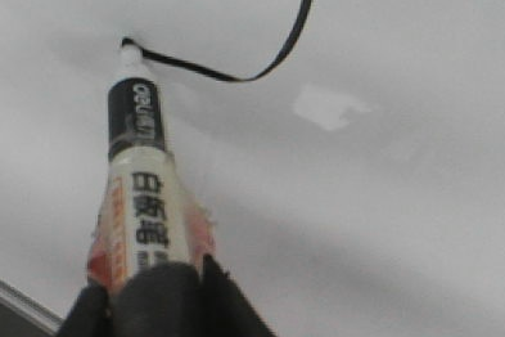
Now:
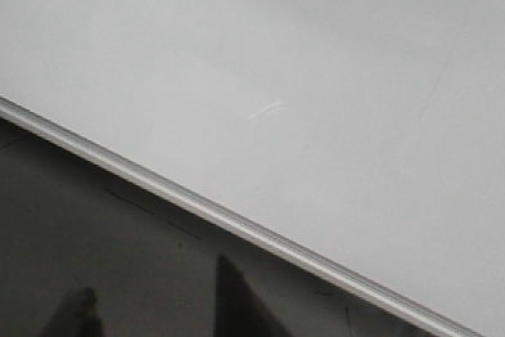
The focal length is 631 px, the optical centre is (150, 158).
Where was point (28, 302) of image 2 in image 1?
hidden
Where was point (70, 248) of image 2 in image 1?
hidden
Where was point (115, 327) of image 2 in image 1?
out of view
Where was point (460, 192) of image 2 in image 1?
out of view
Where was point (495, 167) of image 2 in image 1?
out of view
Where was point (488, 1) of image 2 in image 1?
out of view
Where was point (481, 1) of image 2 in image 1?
out of view
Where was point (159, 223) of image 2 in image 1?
hidden
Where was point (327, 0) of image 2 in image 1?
out of view
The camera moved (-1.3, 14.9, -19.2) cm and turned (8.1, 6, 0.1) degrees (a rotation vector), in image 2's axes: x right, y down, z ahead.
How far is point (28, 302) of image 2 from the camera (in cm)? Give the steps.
In image 1: hidden, so can't triangulate
Depth: about 112.9 cm
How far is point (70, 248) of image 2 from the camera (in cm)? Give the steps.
In image 1: hidden, so can't triangulate
Depth: about 116.5 cm
